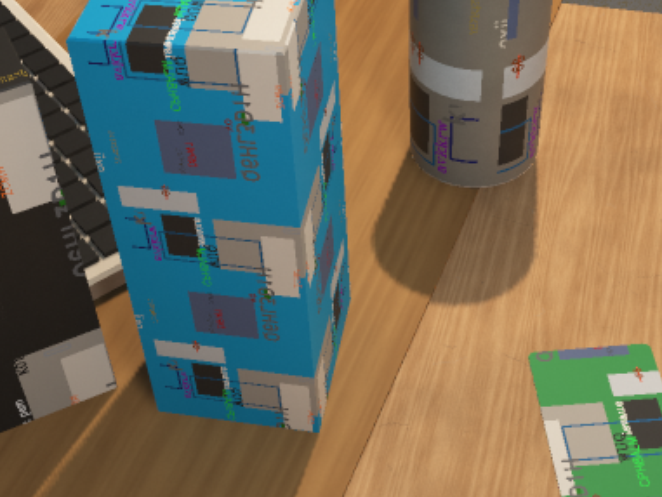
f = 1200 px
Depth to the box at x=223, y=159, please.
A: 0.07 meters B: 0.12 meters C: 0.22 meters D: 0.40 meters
D
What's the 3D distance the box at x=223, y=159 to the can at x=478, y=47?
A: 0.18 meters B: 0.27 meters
A
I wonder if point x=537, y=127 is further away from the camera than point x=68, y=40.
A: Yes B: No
A
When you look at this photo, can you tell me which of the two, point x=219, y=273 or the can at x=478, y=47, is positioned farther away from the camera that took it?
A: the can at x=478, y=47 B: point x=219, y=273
A
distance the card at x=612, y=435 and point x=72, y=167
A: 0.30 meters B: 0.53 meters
A
